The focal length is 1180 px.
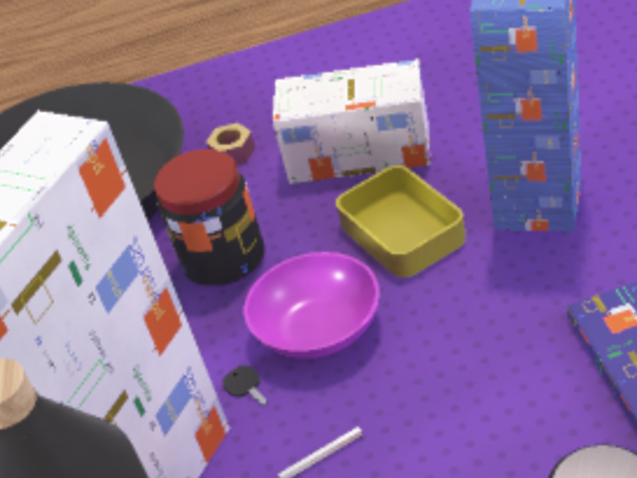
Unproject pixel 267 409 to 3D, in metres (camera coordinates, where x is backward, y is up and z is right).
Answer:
(-0.916, -0.133, -0.040)

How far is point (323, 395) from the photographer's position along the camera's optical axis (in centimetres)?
91.6

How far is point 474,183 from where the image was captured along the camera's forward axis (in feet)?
3.51

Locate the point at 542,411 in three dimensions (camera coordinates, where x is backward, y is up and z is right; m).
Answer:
(-0.862, -0.128, 0.166)

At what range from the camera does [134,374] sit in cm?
78.1

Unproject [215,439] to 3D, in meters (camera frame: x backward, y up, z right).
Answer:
(-0.892, -0.153, -0.078)

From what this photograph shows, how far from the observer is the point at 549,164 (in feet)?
3.13

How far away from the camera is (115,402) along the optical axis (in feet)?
2.52

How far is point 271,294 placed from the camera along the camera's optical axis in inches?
38.78

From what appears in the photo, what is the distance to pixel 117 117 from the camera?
1.22 meters

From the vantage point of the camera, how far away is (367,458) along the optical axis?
0.86 metres

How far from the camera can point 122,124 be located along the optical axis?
122.4cm
